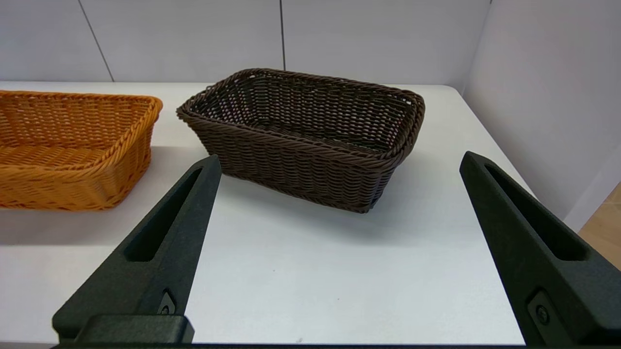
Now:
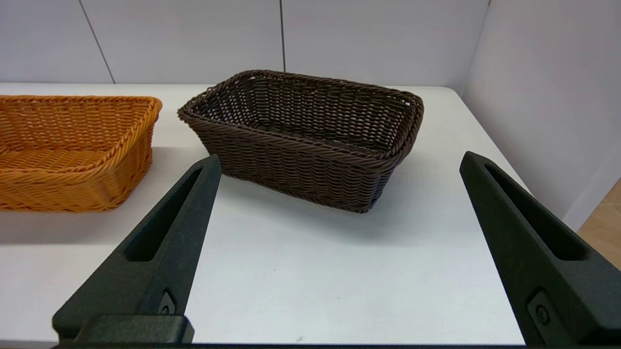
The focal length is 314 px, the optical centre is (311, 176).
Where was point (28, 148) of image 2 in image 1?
[24, 144]
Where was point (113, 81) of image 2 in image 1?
[112, 79]
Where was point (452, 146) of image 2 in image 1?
[453, 145]
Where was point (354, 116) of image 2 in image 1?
[354, 115]
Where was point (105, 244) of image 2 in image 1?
[105, 244]
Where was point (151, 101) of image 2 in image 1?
[152, 100]
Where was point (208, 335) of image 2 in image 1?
[208, 335]
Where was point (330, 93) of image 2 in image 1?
[330, 92]
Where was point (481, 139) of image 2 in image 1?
[481, 138]
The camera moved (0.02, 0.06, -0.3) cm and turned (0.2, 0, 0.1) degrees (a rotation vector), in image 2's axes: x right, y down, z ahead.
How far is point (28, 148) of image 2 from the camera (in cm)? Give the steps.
In image 1: (24, 144)
Lens distortion: small
Corrected for the turn = (24, 144) rotated by (-0.2, 0, -0.1) degrees = (24, 146)
Disparity in x = 24 - 28 = -4 px, too small to triangulate
Depth: about 48.5 cm
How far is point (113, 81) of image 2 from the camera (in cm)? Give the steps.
In image 1: (112, 79)
Lens distortion: small
Corrected for the turn = (112, 79) rotated by (-0.2, 0, -0.1) degrees = (112, 81)
Disparity in x = 112 - 113 = -1 px, too small to triangulate
Depth: about 70.8 cm
